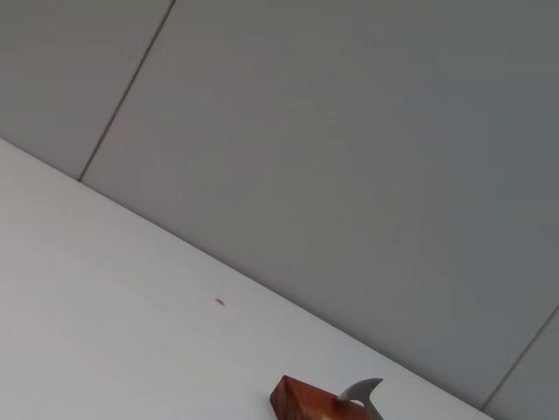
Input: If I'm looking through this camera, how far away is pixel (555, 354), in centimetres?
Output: 46.4 cm
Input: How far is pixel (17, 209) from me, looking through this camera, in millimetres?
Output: 310 mm
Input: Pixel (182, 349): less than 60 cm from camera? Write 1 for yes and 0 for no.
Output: 1
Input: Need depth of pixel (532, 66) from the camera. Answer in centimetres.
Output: 41.1 cm
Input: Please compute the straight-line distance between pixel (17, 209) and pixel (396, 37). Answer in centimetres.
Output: 28.9 cm
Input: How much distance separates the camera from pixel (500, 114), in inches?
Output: 16.5 in
